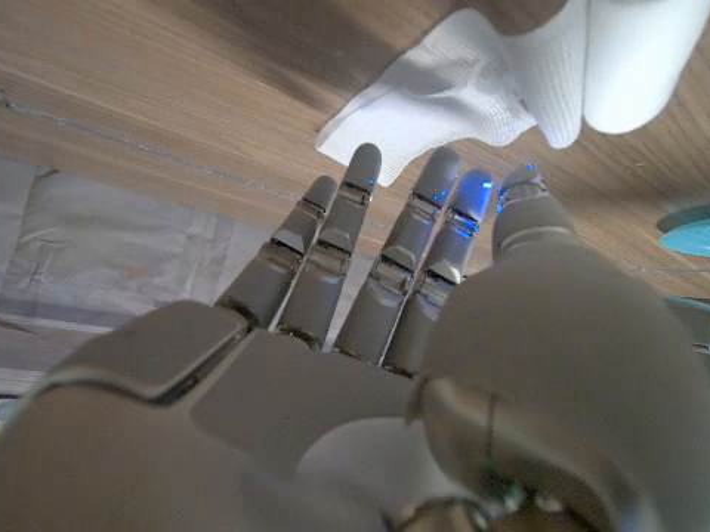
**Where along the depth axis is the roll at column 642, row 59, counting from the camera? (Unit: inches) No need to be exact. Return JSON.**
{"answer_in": 4}

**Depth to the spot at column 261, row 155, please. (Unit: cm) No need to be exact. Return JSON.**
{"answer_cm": 28}

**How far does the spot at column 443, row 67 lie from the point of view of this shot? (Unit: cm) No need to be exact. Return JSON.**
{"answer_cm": 13}

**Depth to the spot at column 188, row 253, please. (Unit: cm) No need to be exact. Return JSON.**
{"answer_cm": 57}

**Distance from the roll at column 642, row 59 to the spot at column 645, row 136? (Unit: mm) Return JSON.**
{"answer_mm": 84}

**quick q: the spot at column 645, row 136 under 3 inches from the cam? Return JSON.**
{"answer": false}

